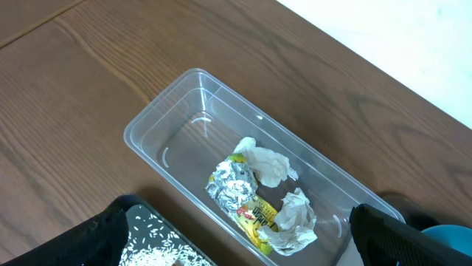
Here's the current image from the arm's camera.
1. Determine the axial distance between the fingertips and the crinkled foil wrapper @ (231,187). (in millimetres)
Around 181 mm to go.
